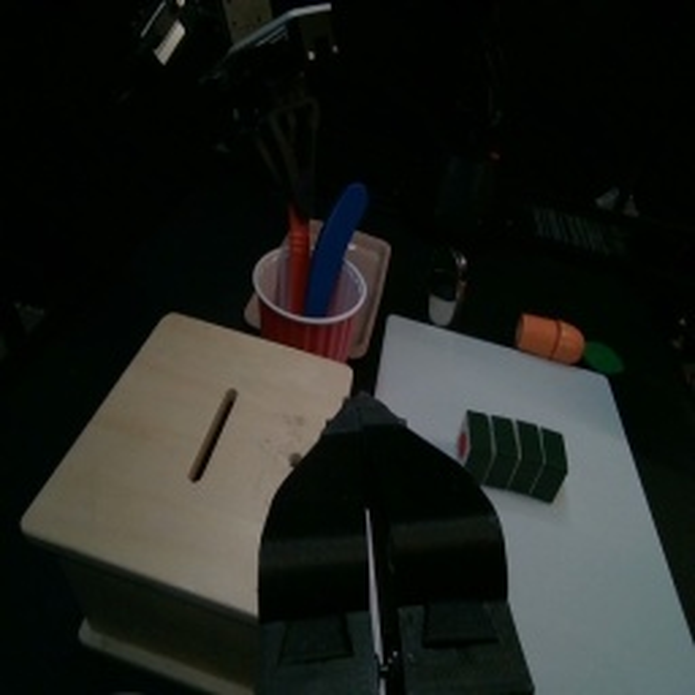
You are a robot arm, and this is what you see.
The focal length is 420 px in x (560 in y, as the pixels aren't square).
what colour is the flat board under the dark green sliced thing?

the board looks white or pale grey.

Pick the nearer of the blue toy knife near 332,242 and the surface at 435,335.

blue toy knife near 332,242

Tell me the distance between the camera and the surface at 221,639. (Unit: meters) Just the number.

0.236

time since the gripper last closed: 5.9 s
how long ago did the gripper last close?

the gripper last closed 5.9 s ago.

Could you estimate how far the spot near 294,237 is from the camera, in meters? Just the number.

0.406

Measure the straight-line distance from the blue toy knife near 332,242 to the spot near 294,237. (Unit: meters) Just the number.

0.041

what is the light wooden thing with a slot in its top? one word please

box

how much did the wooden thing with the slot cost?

i can't tell what it cost from a photo.

